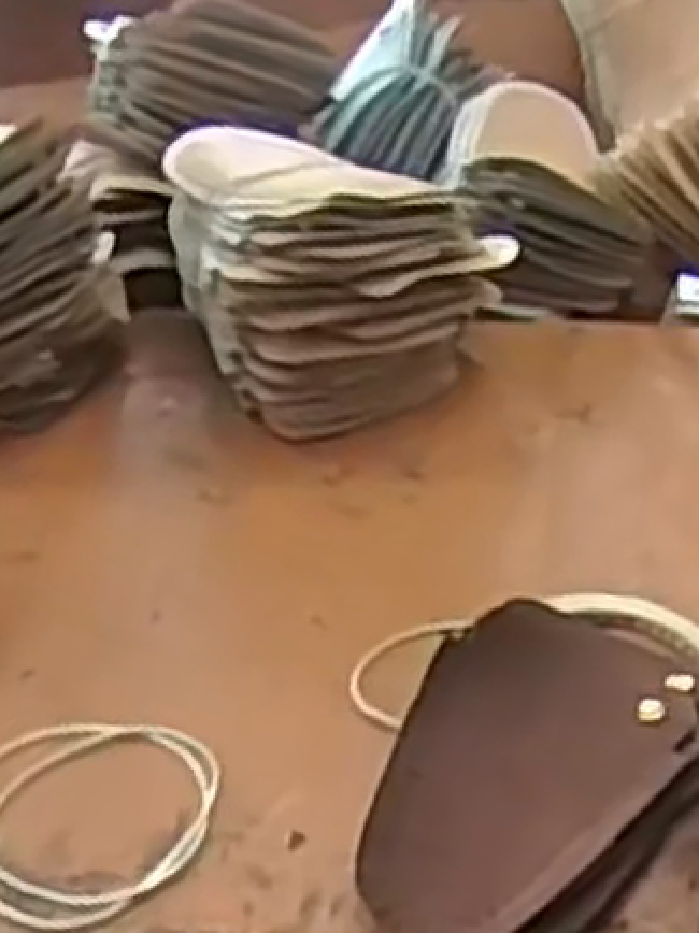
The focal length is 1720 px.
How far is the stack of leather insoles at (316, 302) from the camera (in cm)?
73.6
